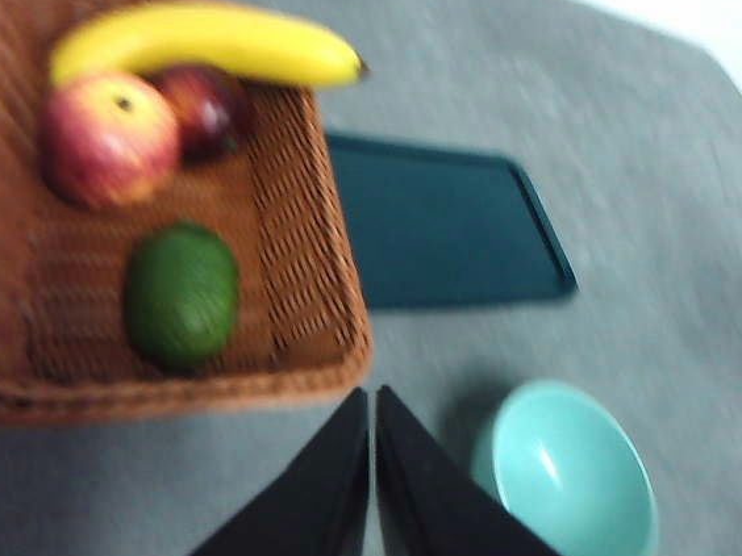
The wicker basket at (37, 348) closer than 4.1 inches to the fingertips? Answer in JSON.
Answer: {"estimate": false}
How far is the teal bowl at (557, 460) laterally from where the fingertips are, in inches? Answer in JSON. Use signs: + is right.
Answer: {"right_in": 4.9}
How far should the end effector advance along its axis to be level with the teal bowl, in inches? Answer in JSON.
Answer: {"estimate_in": 9.0}
